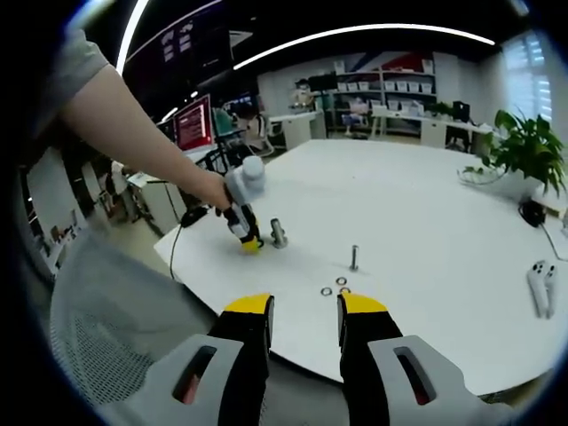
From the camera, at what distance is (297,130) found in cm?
353.0

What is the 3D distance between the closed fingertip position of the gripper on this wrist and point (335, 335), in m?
0.167

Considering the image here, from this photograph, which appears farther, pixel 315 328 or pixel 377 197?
pixel 377 197

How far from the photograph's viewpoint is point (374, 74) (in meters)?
3.795

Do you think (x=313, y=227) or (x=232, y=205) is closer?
(x=232, y=205)

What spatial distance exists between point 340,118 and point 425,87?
8.533 feet

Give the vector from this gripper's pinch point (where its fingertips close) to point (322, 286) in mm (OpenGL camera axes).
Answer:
(30, -73, -183)

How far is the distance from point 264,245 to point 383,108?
2.905 metres

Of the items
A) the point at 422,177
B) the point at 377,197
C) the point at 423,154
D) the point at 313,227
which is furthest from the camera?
the point at 423,154

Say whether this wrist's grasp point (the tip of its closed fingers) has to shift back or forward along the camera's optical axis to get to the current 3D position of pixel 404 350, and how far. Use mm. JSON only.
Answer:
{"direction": "back", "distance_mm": 80}

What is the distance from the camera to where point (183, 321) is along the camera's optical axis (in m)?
0.271

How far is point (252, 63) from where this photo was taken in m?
4.569

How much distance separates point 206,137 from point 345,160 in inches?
25.03

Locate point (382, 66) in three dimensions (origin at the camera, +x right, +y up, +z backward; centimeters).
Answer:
(225.4, 398.0, -356.4)

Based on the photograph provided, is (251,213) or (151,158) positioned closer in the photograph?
(151,158)

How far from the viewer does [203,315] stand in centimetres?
29.4

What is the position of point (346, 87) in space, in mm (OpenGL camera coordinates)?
(1383, 3642, -4463)

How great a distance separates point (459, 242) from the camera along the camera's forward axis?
0.307 metres

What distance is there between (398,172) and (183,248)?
0.781 meters

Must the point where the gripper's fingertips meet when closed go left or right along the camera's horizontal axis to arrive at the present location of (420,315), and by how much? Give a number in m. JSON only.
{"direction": "right", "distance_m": 0.179}

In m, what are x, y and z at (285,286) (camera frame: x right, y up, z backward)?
(-0.025, -0.134, -0.325)

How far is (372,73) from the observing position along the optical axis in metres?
3.808

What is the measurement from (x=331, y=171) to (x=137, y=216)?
13.050ft

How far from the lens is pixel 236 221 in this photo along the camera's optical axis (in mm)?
340

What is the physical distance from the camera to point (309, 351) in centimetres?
21.3

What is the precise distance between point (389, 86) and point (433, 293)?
17.751 feet

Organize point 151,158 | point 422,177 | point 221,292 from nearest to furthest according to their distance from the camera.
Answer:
point 151,158, point 221,292, point 422,177
